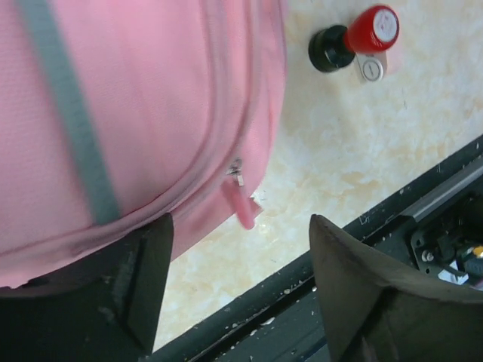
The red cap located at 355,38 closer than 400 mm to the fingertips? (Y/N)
Y.

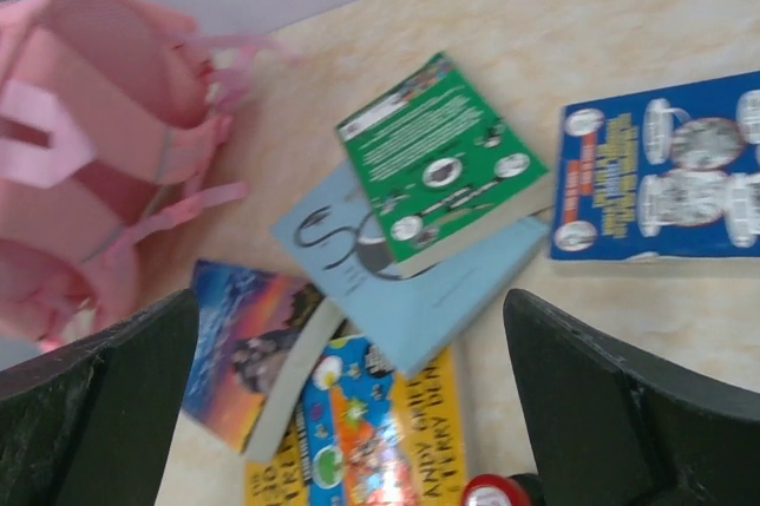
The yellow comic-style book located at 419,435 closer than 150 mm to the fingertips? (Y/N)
N.

